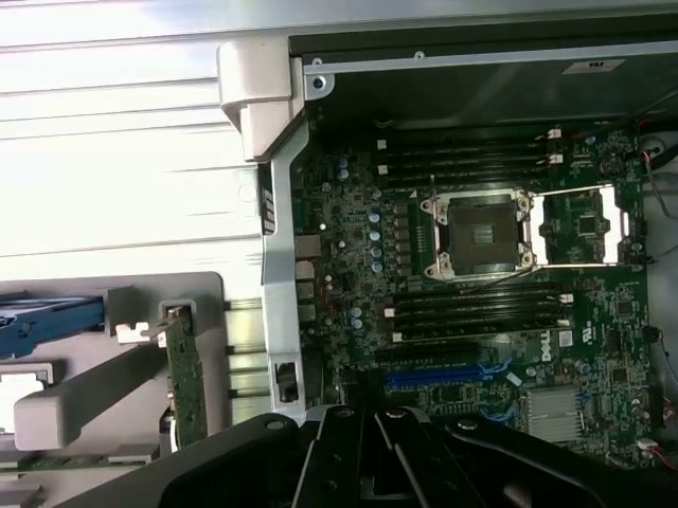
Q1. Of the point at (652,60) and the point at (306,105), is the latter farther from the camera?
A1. No

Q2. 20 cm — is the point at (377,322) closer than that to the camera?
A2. No

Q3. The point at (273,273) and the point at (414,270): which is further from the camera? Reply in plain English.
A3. The point at (414,270) is more distant.

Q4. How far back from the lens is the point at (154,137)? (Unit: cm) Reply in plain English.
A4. Looks like 36.6 cm.

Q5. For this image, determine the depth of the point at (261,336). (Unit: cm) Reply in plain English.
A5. Depth: 37.2 cm.

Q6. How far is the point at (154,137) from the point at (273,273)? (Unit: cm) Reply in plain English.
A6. 23.5 cm or so.

